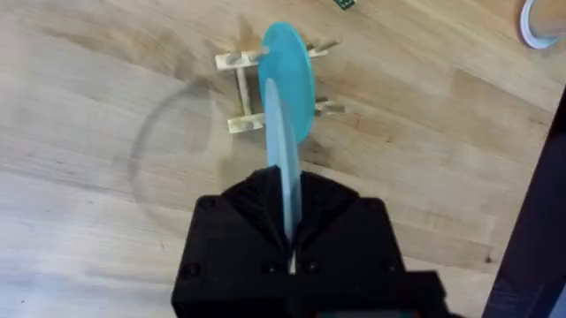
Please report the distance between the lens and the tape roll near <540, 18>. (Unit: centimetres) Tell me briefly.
I'd estimate 43.3cm.
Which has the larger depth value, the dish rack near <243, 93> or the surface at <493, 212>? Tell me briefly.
Farther: the surface at <493, 212>
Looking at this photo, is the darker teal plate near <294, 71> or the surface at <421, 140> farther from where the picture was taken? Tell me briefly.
That would be the surface at <421, 140>.
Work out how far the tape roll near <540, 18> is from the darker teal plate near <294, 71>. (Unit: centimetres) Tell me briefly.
Roughly 38.3cm in a straight line.
